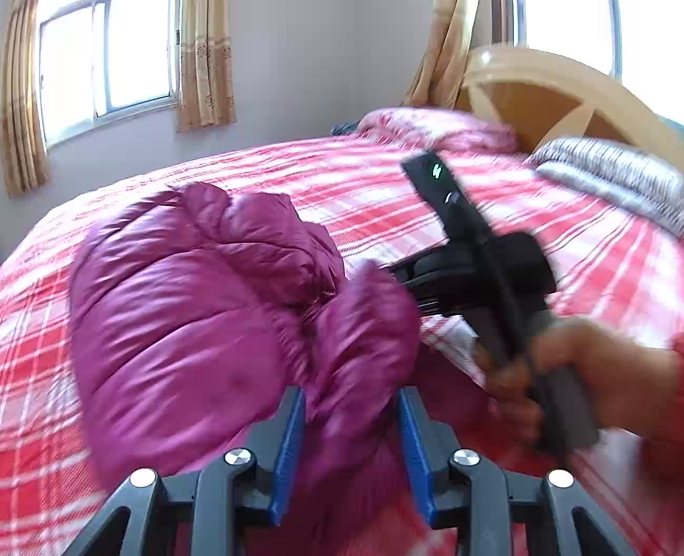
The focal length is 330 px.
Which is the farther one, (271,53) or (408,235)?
(271,53)

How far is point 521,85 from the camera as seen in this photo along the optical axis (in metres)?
1.100

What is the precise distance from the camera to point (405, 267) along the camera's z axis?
0.225 meters

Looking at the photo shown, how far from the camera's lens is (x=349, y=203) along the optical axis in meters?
0.596

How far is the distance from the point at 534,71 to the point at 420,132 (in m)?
0.638

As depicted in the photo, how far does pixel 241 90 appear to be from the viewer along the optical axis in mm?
1808

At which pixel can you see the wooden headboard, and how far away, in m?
(556, 101), 0.990 m

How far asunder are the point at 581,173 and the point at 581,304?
72.0cm

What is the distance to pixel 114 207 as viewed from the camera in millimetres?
734

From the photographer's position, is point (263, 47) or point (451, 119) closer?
point (451, 119)

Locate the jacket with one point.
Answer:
(198, 317)

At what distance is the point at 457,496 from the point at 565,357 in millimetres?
125

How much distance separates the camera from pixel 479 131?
3.882 feet

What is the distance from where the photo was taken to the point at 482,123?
126.0 cm

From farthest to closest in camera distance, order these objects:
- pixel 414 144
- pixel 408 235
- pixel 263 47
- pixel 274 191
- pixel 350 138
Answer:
pixel 263 47 > pixel 350 138 > pixel 414 144 > pixel 274 191 > pixel 408 235

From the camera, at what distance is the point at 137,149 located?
64.99 inches

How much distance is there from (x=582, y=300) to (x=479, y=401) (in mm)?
241

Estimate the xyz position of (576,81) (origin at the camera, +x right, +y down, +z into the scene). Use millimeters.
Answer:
(900, -810, 856)

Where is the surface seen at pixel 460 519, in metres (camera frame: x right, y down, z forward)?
(0.029, 0.058, 0.060)

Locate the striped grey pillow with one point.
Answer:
(619, 179)
